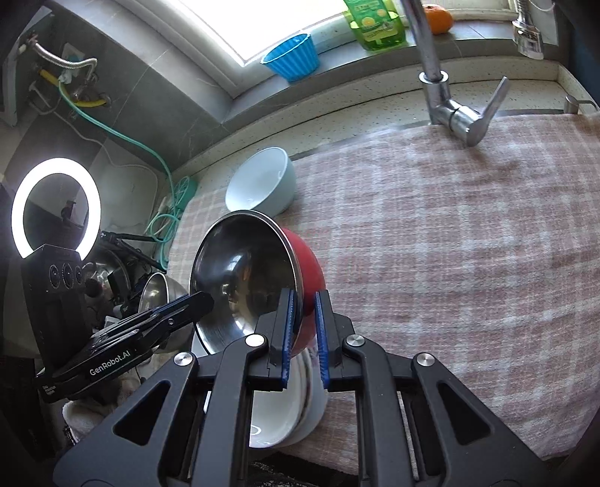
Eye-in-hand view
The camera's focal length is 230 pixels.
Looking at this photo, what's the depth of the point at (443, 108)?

It's about 7.9 in away.

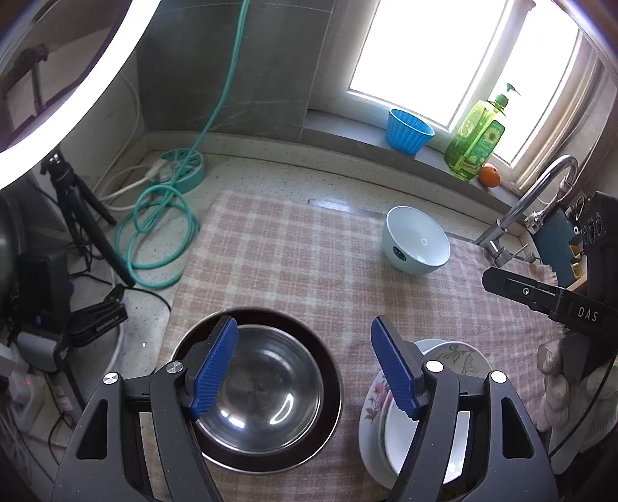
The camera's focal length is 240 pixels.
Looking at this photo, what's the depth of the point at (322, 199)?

It's about 15.7 in away.

